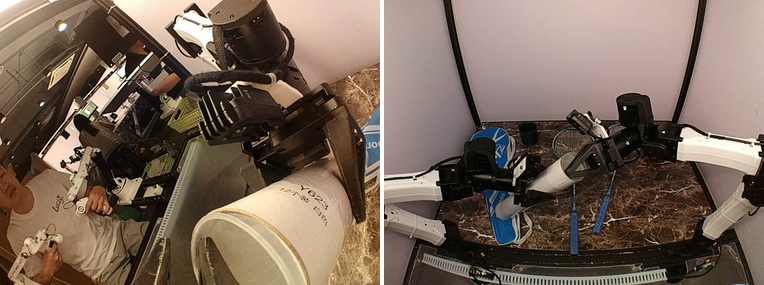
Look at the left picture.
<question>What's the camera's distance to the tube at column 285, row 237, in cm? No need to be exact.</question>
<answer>Looks like 6 centimetres.</answer>
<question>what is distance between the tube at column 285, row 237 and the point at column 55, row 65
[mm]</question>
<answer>Just about 5198 millimetres.</answer>
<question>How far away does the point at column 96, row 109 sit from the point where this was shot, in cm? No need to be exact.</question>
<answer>It's 331 centimetres away.</answer>
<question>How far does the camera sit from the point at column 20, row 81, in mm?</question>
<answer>Roughly 3125 millimetres from the viewpoint.</answer>
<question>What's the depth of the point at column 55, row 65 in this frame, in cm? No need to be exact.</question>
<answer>Its depth is about 385 centimetres.</answer>
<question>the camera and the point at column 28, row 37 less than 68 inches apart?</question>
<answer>No.</answer>
